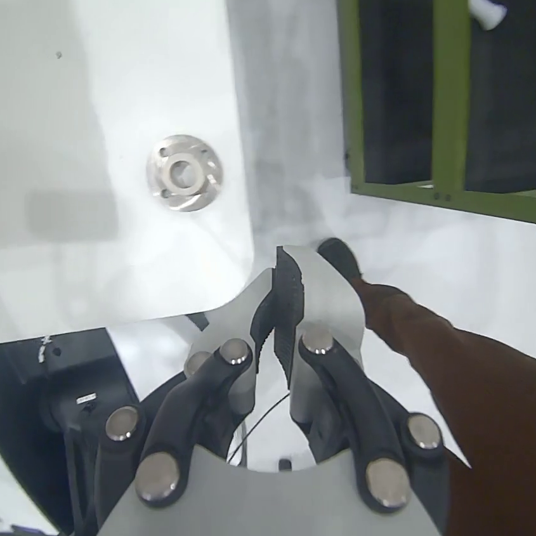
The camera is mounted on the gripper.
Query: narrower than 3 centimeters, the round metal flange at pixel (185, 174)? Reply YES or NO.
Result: NO
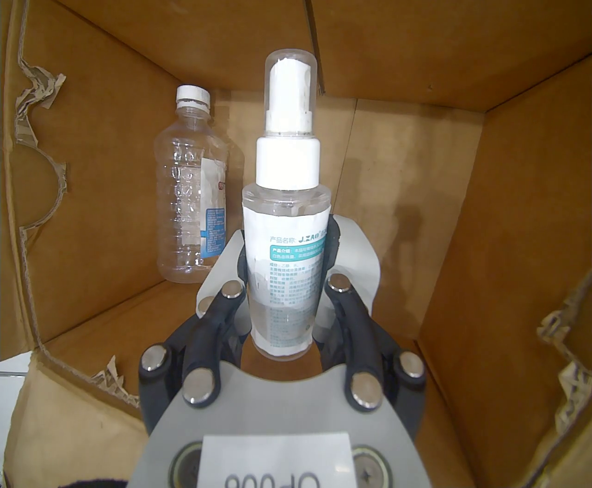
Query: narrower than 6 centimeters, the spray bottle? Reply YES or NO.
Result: YES
